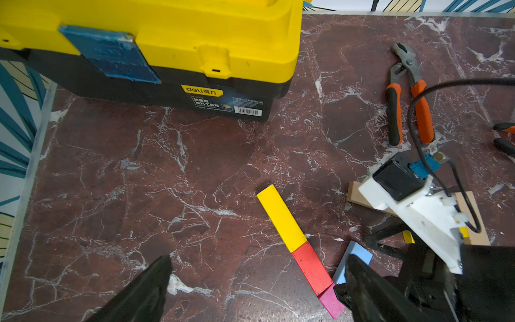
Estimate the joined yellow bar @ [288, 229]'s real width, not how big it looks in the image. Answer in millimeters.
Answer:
Approximately 29 mm.
